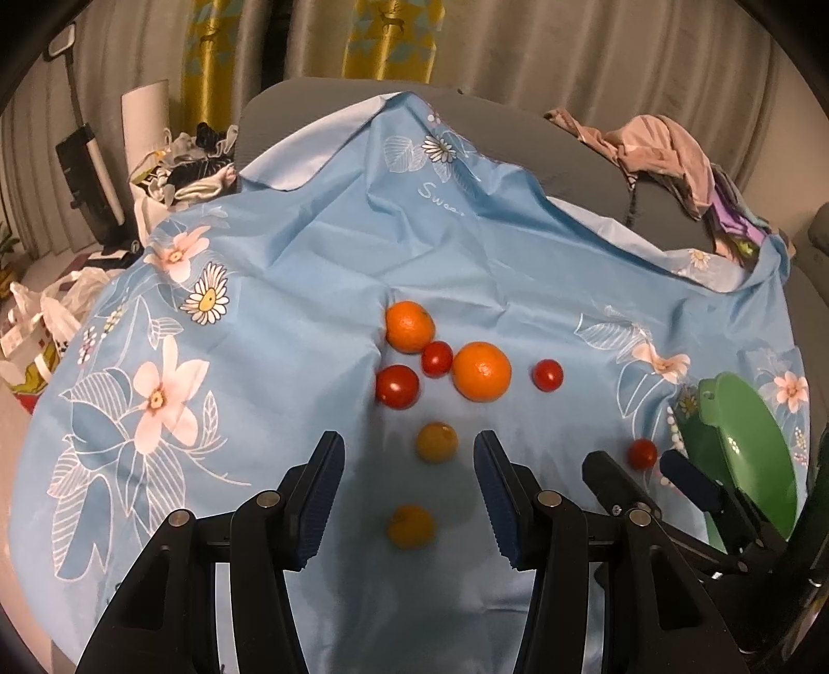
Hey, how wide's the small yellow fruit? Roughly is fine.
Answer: 28mm wide.
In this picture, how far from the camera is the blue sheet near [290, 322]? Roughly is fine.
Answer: The depth is 231mm.
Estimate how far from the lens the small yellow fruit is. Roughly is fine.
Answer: It's roughly 193mm from the lens.
